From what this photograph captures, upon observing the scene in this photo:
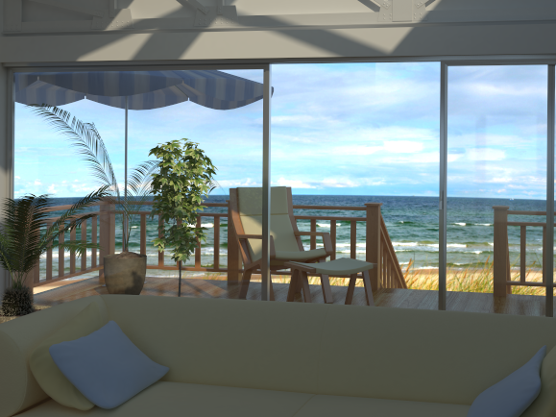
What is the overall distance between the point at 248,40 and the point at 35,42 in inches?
69.0

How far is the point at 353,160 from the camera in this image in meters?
12.6

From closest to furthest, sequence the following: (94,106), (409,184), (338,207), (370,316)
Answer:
1. (370,316)
2. (94,106)
3. (338,207)
4. (409,184)

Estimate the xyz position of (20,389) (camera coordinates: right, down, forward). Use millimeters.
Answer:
(-974, 684, 3383)

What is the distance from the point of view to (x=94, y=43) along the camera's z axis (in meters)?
6.56

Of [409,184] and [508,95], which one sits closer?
[508,95]

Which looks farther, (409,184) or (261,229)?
(409,184)

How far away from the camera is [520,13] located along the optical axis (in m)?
5.64

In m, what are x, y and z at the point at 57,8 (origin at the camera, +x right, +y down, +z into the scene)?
(-1.74, -1.58, 6.75)

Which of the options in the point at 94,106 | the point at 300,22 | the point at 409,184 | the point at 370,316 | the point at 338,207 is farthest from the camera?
the point at 409,184

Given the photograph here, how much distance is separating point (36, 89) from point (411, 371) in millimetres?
4459

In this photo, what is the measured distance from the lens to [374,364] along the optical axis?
3.58m

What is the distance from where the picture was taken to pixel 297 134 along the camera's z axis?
41.5ft

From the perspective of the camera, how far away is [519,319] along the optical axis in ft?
11.6

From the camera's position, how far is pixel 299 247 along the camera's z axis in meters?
7.93

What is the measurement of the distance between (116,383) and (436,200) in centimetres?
954

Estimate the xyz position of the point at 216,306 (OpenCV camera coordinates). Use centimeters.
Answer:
(-27, 44, 393)

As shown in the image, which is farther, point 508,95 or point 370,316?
point 508,95

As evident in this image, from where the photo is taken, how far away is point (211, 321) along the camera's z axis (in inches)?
152

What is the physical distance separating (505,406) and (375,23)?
143 inches

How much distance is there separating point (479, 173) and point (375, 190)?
6803 mm

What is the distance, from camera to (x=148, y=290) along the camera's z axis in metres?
6.70

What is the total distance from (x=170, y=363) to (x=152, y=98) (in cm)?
317
